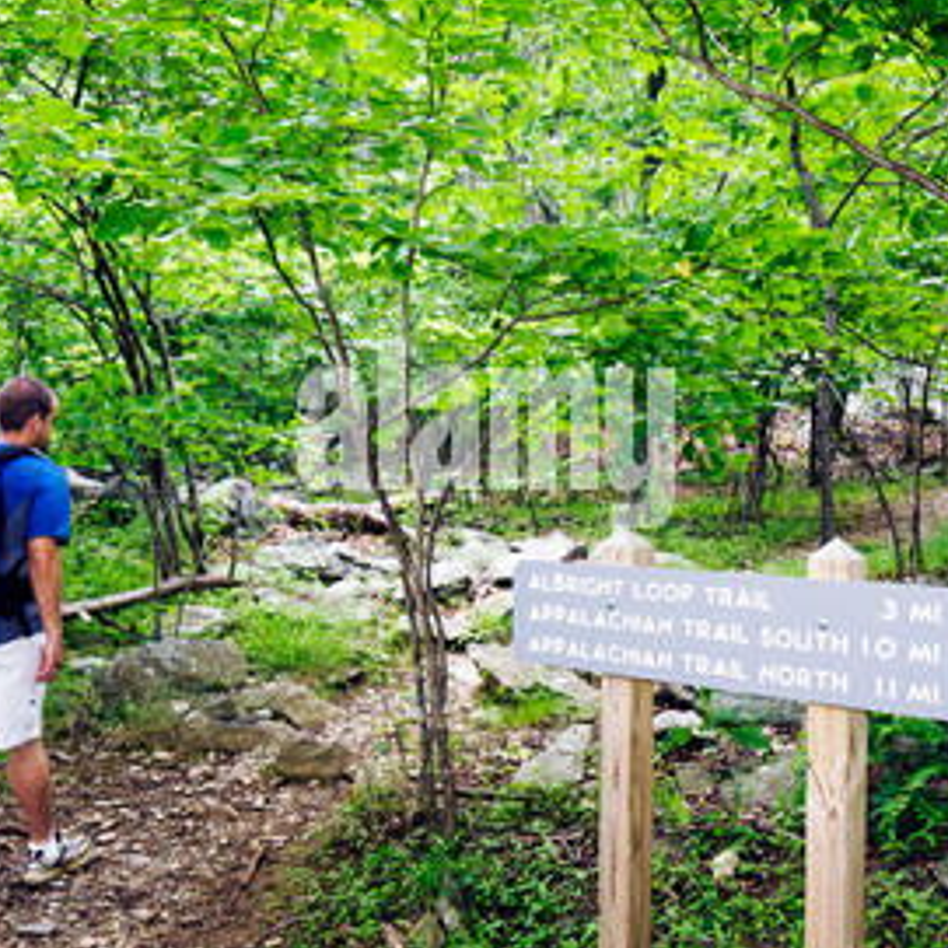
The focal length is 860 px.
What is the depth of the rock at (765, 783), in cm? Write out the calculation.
Edge pixels: (722, 796), (799, 761)
True span ≈ 39.9 cm
Span in pixels = sqrt((799 - 722)^2 + (796 - 761)^2) = 85 px
Distance from the camera = focal length * true span / span in pixels = 860 * 39.9 / 85 = 403.7 cm
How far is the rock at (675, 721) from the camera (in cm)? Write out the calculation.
Edge pixels: (653, 721), (703, 722)
True span ≈ 28.6 cm
Span in pixels = sqrt((703 - 653)^2 + (722 - 721)^2) = 50 px
Distance from the camera = focal length * true span / span in pixels = 860 * 28.6 / 50 = 491.9 cm
